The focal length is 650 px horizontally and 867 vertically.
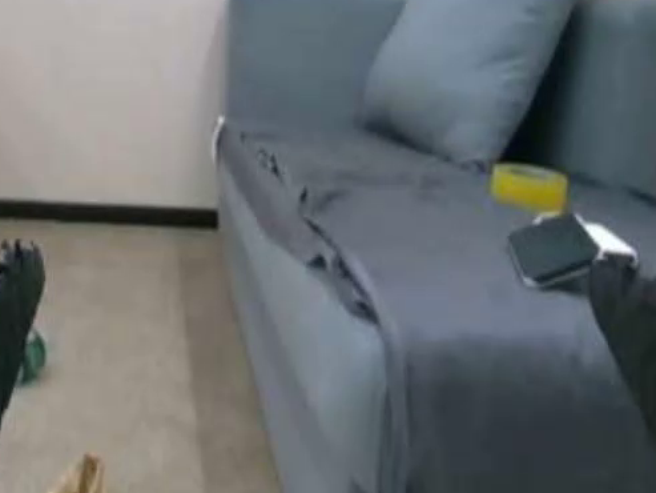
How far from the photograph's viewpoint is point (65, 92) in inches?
73.33

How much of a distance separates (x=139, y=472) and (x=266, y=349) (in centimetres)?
23.4

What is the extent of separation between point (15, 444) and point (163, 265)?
2.580 ft

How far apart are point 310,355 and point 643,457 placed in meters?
0.32

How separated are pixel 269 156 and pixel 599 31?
66.7cm

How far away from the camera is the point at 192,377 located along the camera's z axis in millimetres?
1195

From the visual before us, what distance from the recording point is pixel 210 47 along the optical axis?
1.95 meters

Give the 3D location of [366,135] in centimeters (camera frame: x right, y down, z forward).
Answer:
(9.1, -20.9, 166.0)

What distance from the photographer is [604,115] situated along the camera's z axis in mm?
1302

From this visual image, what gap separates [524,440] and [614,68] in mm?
878

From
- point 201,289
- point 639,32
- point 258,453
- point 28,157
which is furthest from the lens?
point 28,157

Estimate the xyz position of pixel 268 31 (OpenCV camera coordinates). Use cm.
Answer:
(-17.4, -45.4, 183.8)

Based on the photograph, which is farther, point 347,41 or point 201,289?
point 347,41

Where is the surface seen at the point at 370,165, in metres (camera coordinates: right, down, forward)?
(0.073, -0.109, 1.196)

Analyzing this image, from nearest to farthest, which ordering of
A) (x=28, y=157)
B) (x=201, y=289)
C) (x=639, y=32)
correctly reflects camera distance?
(x=639, y=32)
(x=201, y=289)
(x=28, y=157)

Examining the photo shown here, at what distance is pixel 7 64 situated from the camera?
5.935 feet

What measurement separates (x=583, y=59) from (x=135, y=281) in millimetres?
1063

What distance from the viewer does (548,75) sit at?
4.698 ft

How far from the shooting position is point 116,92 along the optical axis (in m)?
1.90

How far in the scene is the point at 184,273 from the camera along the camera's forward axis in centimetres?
167.7

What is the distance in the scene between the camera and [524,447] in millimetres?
578

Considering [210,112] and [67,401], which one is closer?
[67,401]

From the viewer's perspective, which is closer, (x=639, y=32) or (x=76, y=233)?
(x=639, y=32)
